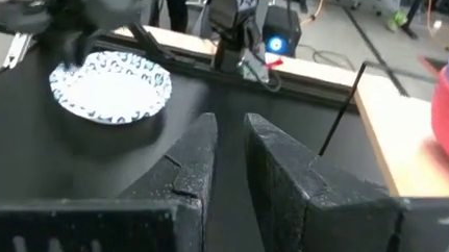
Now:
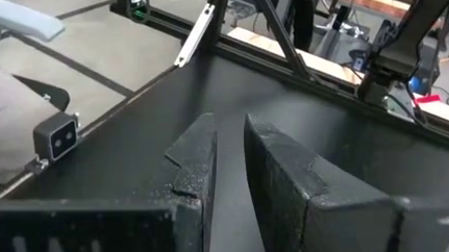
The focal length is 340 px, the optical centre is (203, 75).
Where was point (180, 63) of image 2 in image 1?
[11, 63]
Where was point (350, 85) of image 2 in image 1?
[206, 57]
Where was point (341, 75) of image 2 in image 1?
[198, 48]
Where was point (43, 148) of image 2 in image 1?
out of view
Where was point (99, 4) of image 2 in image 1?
out of view
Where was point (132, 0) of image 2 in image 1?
out of view
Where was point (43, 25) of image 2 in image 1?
out of view
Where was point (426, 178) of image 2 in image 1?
hidden
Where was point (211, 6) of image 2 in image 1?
out of view
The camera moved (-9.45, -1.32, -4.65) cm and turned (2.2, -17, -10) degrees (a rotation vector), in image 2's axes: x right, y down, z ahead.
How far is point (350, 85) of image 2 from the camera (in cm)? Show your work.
In image 1: (206, 57)
Lens distortion: small
Without the rotation = (206, 57) rotated by (-2.2, 17, 10) degrees = (312, 80)
Disparity in x = 312 - 350 = -38 px
Pixels from centre = 312 - 203 = 109 px
Depth = (focal length × move right - pixels from centre × move ahead) / disparity = (340 × (-9.45) - 109 × (-4.65)) / (-38) = (-3213 - (-506.85)) / (-38) = -2706.15 / (-38) = 71.2 cm
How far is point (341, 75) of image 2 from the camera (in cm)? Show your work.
In image 1: (198, 48)
Lens distortion: small
Without the rotation = (198, 48) rotated by (-2.2, 17, 10) degrees = (305, 69)
Disparity in x = 305 - 341 = -36 px
Pixels from centre = 305 - 203 = 102 px
Depth = (focal length × move right - pixels from centre × move ahead) / disparity = (340 × (-9.45) - 102 × (-4.65)) / (-36) = (-3213 - (-474.3)) / (-36) = -2738.7 / (-36) = 76.1 cm
